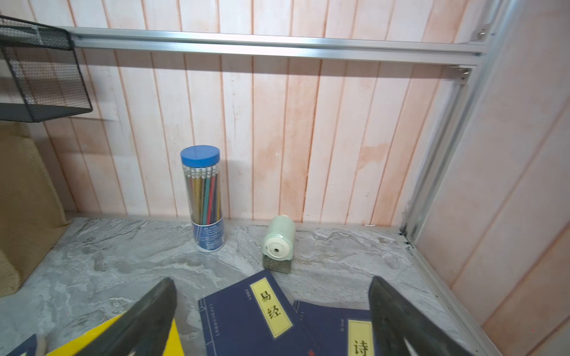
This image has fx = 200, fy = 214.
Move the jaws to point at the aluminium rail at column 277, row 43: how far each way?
0.3 centimetres to the right, 12.5 centimetres up

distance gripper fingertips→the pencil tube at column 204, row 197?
about 30.6 centimetres

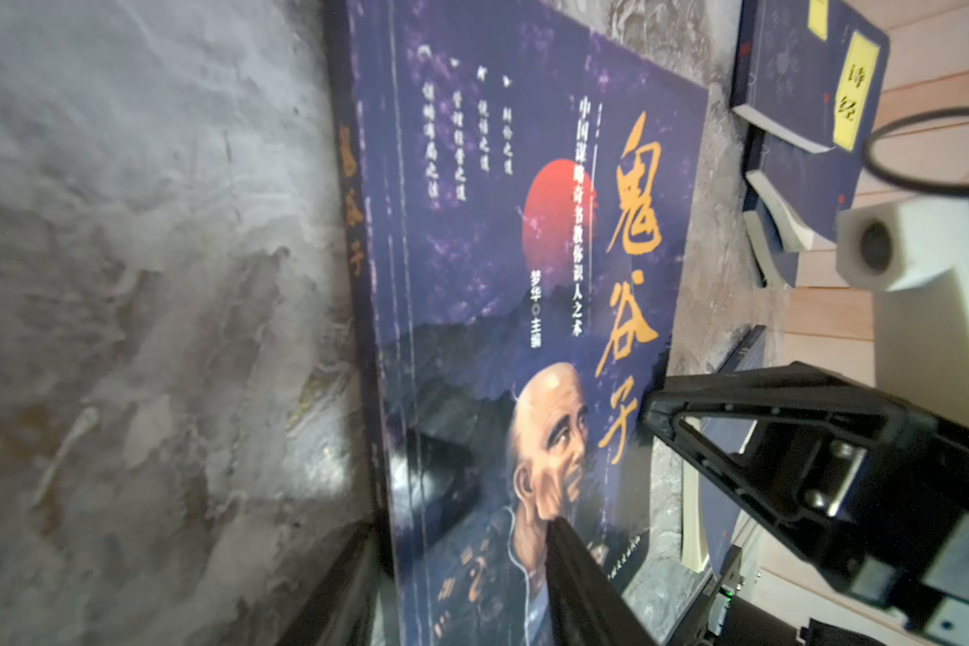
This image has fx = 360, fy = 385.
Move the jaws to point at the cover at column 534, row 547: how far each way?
2.5 centimetres to the right, 3.4 centimetres down

